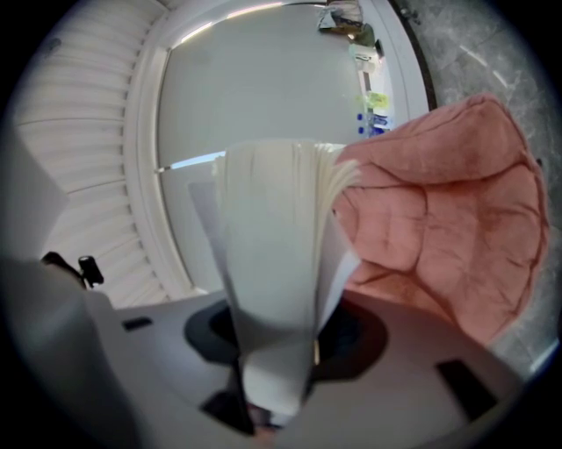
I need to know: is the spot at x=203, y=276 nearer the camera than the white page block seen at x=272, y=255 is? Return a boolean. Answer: false
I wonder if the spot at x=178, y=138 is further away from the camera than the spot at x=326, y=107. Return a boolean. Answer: true
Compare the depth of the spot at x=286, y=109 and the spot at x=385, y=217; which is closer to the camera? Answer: Should be the spot at x=385, y=217.
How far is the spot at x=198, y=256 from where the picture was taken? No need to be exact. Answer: Approximately 1388 mm.
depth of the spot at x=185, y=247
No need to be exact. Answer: Around 1397 mm.
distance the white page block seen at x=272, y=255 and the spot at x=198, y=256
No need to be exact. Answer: About 1720 mm apart.
